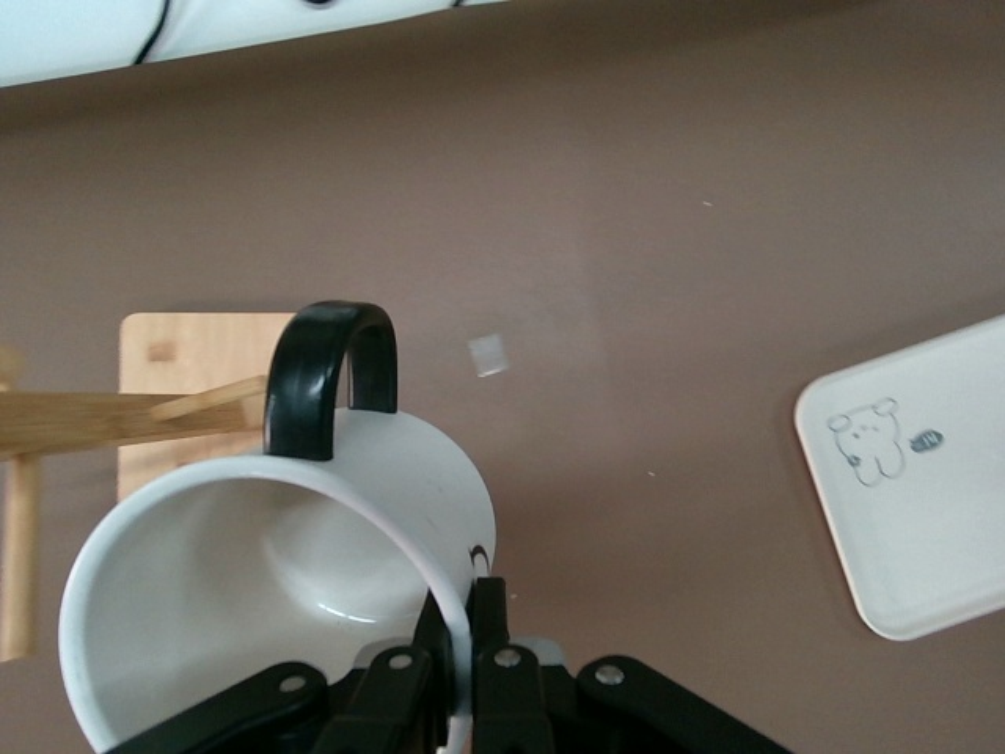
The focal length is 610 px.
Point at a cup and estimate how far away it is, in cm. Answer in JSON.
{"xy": [305, 549], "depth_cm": 20.5}
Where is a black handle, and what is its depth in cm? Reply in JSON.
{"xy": [325, 330], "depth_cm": 13.8}
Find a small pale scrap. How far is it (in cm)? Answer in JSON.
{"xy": [490, 360], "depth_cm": 48.8}
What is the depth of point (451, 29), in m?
0.496
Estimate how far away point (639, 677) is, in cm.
11.0
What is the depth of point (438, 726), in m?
0.128
